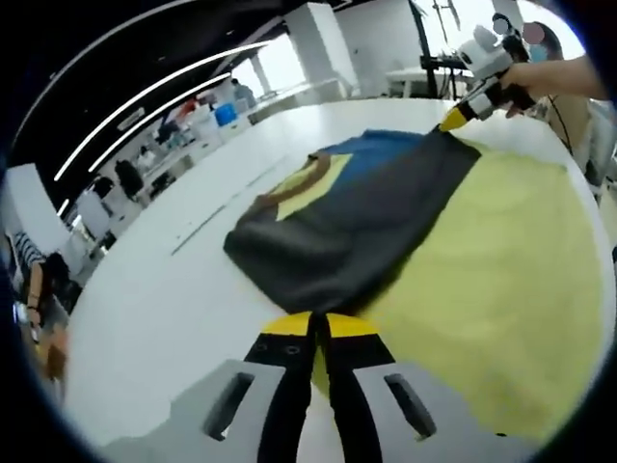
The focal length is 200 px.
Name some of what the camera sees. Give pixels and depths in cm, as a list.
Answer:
- white table [164,309]: 18.7 cm

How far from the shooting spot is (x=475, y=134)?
0.247 meters

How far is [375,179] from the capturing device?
0.210m

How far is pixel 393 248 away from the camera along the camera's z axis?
0.488 feet

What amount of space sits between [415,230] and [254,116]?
263.0cm

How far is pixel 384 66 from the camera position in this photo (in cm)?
293.5

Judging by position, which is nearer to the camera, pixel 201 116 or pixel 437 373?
pixel 437 373

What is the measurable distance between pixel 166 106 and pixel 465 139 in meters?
6.445

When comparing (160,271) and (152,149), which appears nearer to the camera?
(160,271)

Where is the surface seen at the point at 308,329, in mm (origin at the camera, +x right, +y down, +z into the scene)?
(-5, 49, 90)

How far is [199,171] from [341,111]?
1.669 ft

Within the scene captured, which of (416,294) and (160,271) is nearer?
(416,294)

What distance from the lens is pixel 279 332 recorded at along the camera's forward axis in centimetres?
8.5

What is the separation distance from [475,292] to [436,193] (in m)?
0.105

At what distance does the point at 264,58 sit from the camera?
12.816 feet

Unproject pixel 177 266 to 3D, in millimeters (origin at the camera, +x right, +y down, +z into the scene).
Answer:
(-200, 55, 240)

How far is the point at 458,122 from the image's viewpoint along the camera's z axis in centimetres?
20.3

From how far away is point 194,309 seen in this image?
176mm
